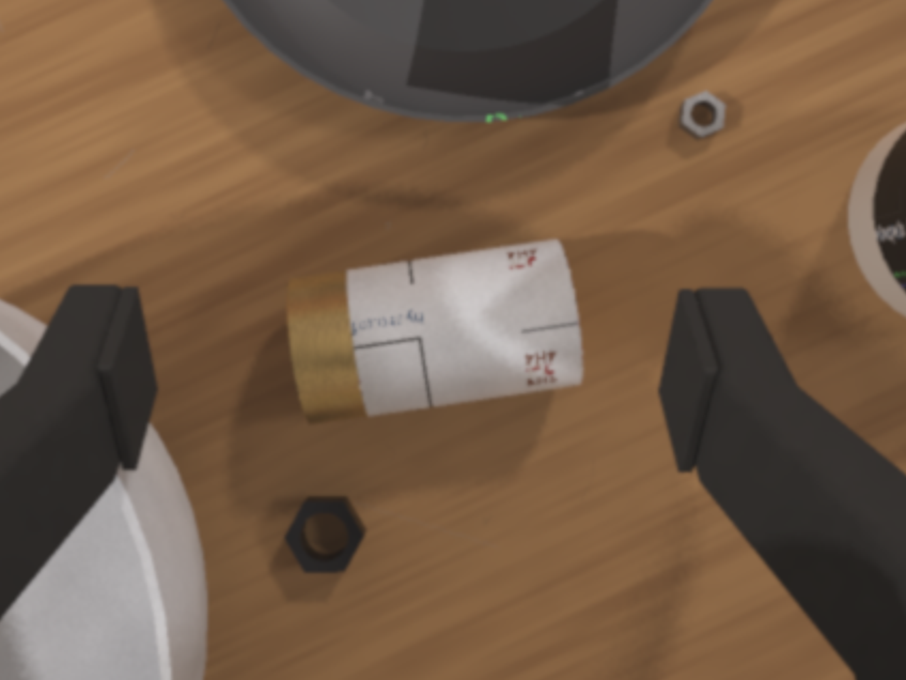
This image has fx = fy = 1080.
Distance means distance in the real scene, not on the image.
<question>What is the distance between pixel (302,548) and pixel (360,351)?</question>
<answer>Approx. 5.3 cm</answer>
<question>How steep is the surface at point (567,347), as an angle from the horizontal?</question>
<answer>Approx. 27°</answer>
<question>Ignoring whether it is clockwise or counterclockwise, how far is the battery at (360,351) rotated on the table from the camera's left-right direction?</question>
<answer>Approx. 9°</answer>
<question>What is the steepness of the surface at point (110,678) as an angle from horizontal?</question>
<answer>Approx. 0°</answer>
